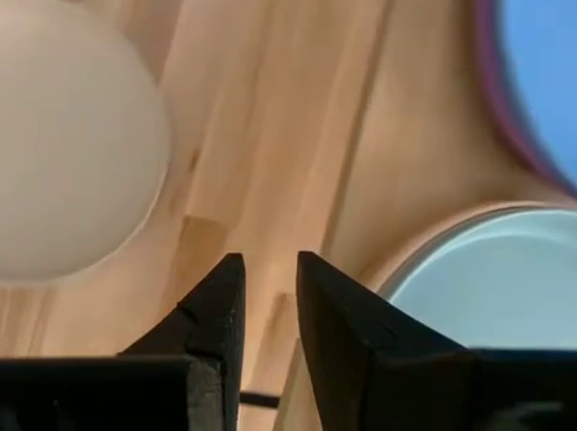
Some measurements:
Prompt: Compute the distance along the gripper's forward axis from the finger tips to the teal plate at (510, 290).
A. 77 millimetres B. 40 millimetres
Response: A

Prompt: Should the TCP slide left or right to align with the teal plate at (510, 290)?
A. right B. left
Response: A

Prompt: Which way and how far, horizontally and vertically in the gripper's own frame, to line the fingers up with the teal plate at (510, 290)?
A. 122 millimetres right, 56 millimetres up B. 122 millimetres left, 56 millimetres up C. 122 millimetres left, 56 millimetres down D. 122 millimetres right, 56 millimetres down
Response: D

